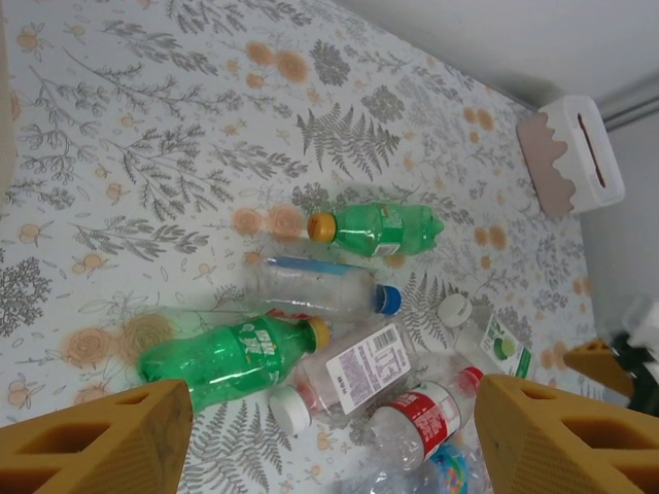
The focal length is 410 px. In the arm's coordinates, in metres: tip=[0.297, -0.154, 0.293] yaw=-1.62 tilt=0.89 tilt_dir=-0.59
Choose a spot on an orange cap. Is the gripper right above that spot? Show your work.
Orange cap: at (322, 227)
Spot straight below the gripper: (146, 375)
Error right in the picture ≈ 0.140 m
Error up in the picture ≈ 0.137 m
Picture right, in the arm's axes = (cos(yaw), sin(yaw)) = (cos(-1.62), sin(-1.62)) = (-0.049, -0.999)
Picture up, in the arm's axes = (-sin(yaw), cos(yaw)) = (0.999, -0.049)
Move = error right * picture right + error up * picture up = 0.140 * (-0.049, -0.999) + 0.137 * (0.999, -0.049) = (0.130, -0.147) m
Goal = tip + move = (0.297, -0.154) + (0.130, -0.147) = (0.427, -0.301) m
Length of the move = sqrt(0.130^2 + (-0.147)^2) = 0.196 m
Lined up (within 0.02 m)? 0.196 >= 0.02, so no
